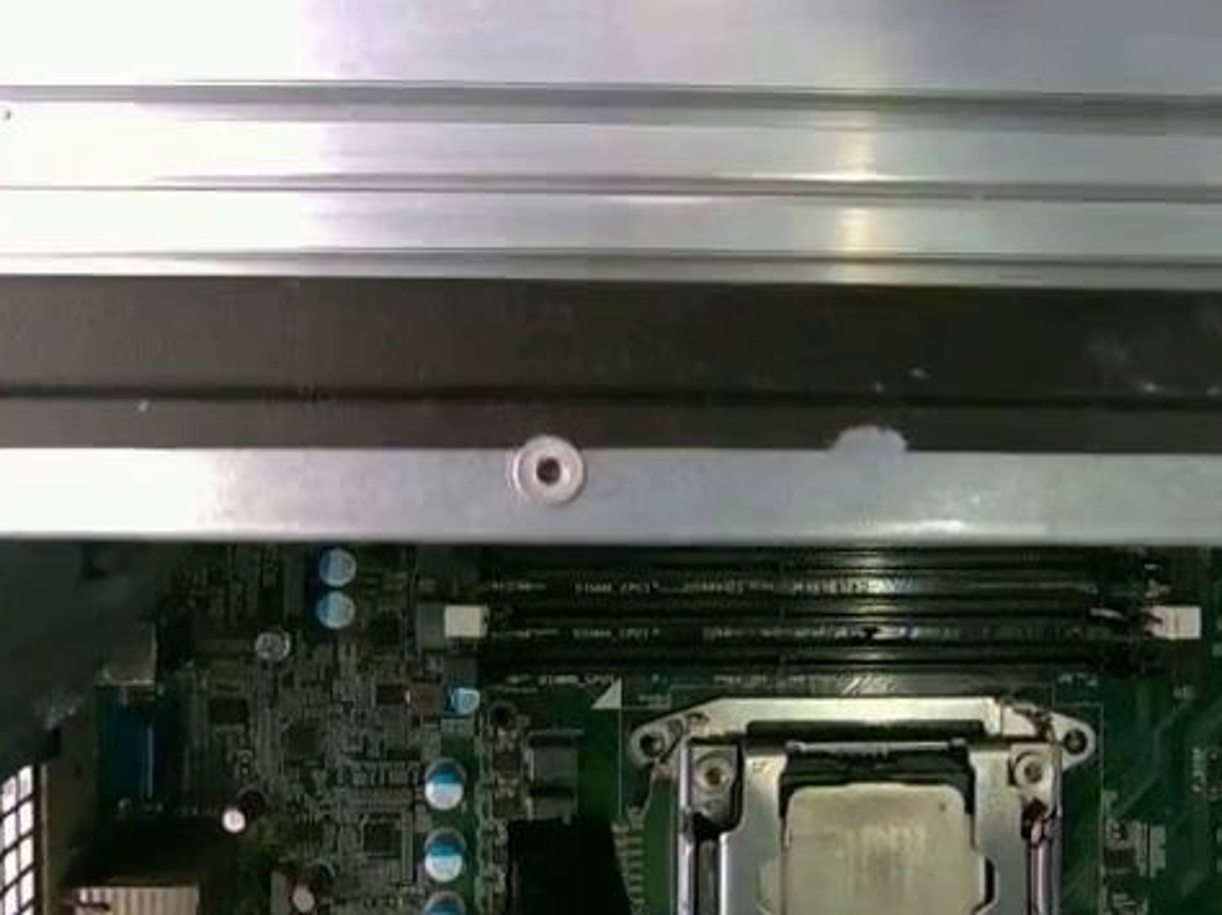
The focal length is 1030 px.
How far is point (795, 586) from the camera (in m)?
0.221
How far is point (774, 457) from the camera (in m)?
0.073
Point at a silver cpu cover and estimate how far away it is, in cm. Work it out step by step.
Position in the image: (885, 823)
Endpoints: (673, 853), (1057, 857)
Size in the image = √((1057 - 673)² + (857 - 853)²) = 384 px
Real size ≈ 8.3 cm
Distance = focal length · real size / size in the image = 1030 · 8.3 / 384 = 22.3 cm
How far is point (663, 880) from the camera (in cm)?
22.0
